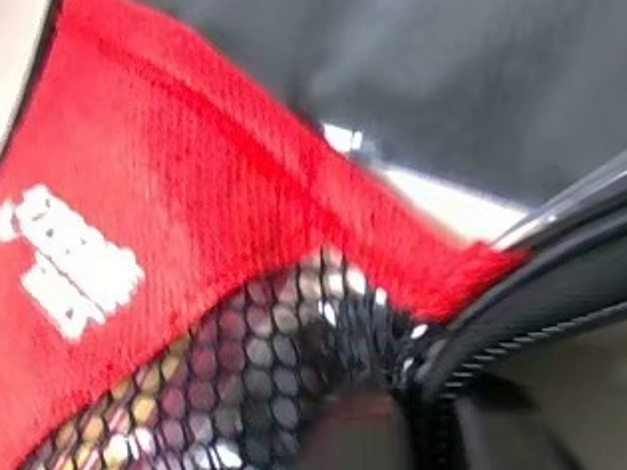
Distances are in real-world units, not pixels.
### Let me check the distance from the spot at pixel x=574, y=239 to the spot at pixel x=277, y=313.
The distance separating the spot at pixel x=574, y=239 and the spot at pixel x=277, y=313 is roughly 39 millimetres.

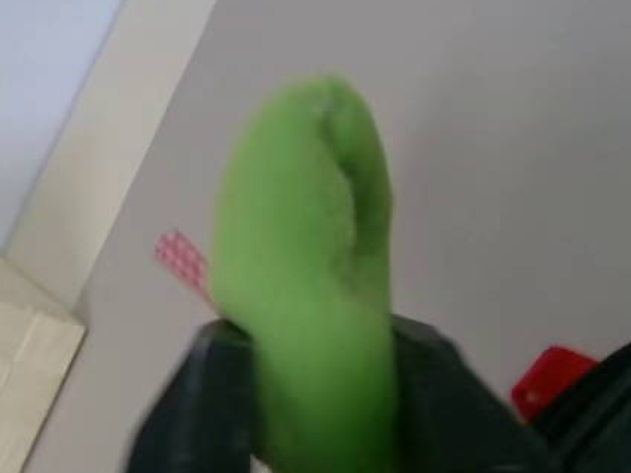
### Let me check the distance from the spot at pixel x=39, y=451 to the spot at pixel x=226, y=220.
The distance separating the spot at pixel x=39, y=451 and the spot at pixel x=226, y=220 is roughly 322 millimetres.

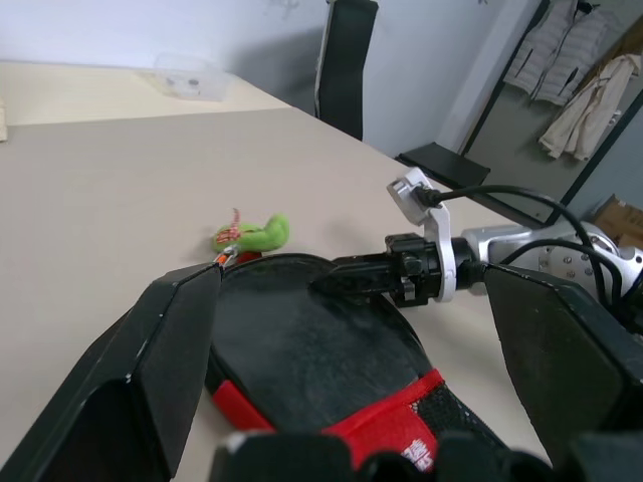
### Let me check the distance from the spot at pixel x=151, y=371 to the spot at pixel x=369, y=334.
The distance separating the spot at pixel x=151, y=371 and the spot at pixel x=369, y=334 is roughly 256 millimetres.

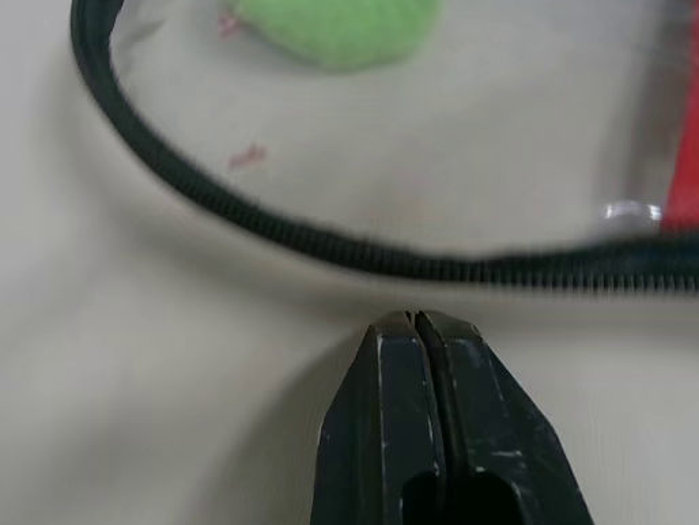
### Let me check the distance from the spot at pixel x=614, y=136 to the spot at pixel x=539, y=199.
The distance separating the spot at pixel x=614, y=136 and the spot at pixel x=539, y=199 is roughly 27 millimetres.

